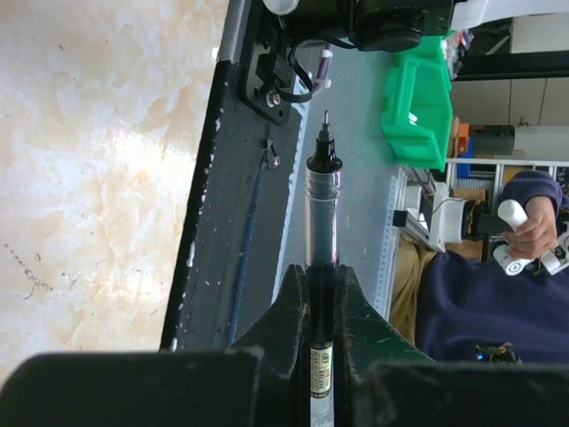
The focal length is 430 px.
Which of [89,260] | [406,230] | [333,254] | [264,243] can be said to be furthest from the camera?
[406,230]

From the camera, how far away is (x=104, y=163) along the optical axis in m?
0.236

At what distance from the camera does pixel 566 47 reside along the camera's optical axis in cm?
356.9

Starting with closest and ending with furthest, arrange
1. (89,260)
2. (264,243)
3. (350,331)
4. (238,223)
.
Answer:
1. (350,331)
2. (89,260)
3. (238,223)
4. (264,243)

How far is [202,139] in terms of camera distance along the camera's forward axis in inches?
12.32

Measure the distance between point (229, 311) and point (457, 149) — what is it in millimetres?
3833

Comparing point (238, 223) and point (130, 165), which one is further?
point (238, 223)

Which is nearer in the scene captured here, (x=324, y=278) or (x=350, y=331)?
(x=350, y=331)

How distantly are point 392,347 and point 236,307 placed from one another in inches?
11.10

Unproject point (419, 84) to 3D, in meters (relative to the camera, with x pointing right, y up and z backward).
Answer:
(0.225, 0.215, -0.693)

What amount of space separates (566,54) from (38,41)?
451.4 cm

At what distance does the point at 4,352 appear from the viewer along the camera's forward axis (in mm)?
199

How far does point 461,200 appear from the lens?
98.6 centimetres

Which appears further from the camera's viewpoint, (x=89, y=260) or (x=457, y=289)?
(x=457, y=289)

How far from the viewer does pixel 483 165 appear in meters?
3.739

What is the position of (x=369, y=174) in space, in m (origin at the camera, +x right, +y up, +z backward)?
(0.126, 0.058, -0.623)

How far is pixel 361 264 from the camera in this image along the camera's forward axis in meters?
0.624

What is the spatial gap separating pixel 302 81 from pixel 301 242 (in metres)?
0.159

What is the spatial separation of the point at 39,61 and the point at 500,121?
14.737 ft

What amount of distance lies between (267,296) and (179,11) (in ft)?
0.776

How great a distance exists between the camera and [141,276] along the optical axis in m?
0.265

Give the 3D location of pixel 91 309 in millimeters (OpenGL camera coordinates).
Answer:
(-102, -51, -236)

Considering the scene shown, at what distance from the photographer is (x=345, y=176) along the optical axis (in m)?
0.536
